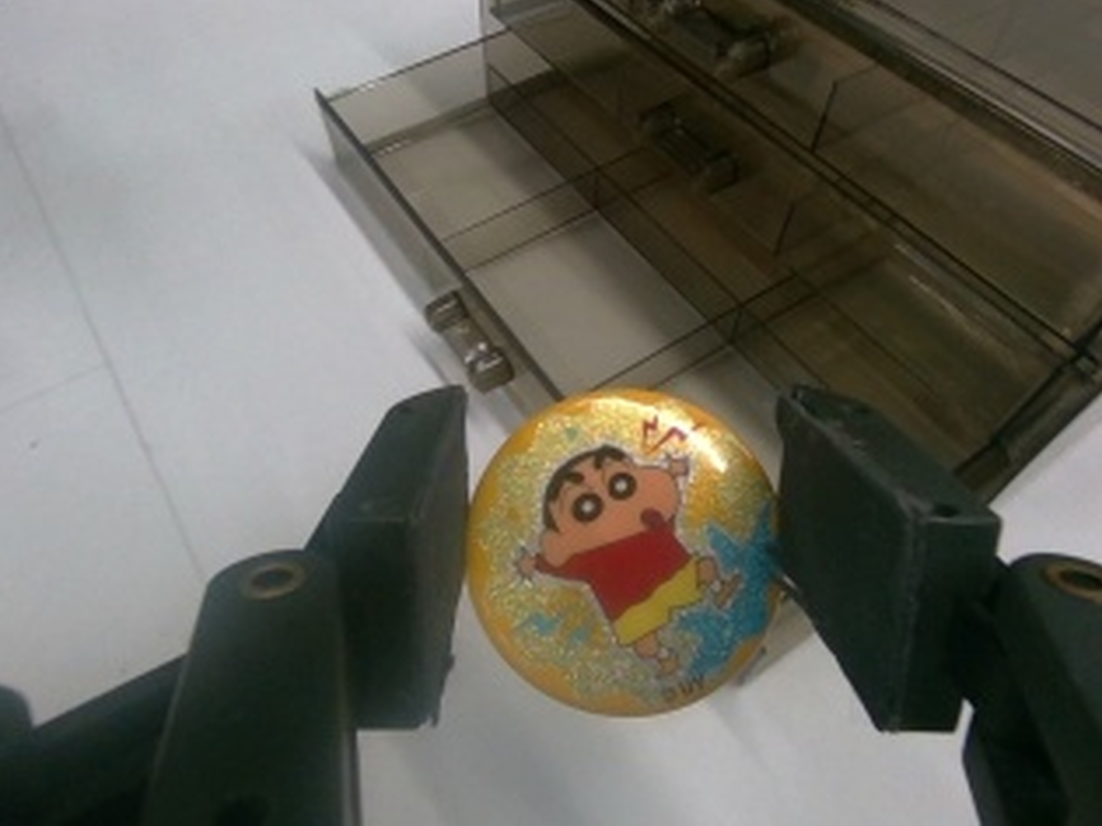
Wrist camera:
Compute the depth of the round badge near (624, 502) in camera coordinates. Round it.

The distance from the camera to the round badge near (624, 502) is 9 centimetres.

